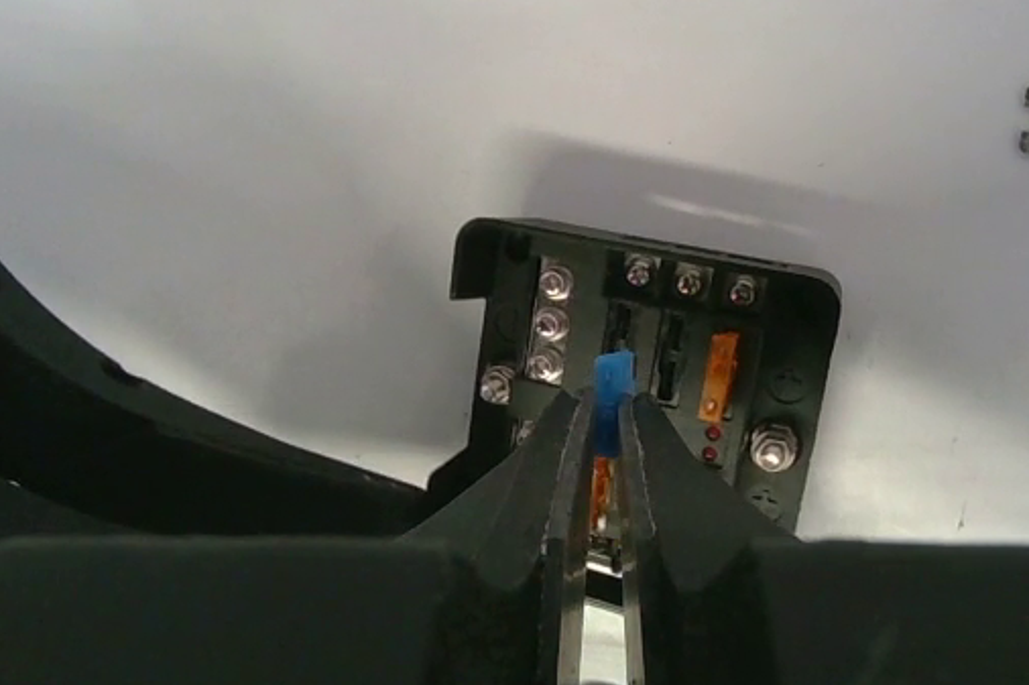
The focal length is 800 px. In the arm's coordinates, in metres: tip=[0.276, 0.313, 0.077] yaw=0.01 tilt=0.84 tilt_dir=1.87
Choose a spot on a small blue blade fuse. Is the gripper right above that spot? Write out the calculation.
Small blue blade fuse: pixel (617, 379)
Spot straight below the gripper: (589, 408)
Gap right in the image: about 0.007 m
Gap up in the image: about 0.006 m
Image right, in the arm's axes = (cos(yaw), sin(yaw)) = (cos(0.01), sin(0.01)) = (1.000, 0.010)
Image up, in the arm's axes = (-sin(yaw), cos(yaw)) = (-0.010, 1.000)
Move = gap right * image right + gap up * image up = 0.007 * (1.000, 0.010) + 0.006 * (-0.010, 1.000) = (0.007, 0.006) m
Target = tip + move = (0.276, 0.313) + (0.007, 0.006) = (0.283, 0.319) m
Distance to move = sqrt(0.007^2 + 0.006^2) = 0.009 m
Lined up (within 0.02 m)? 0.009 < 0.02, so yes
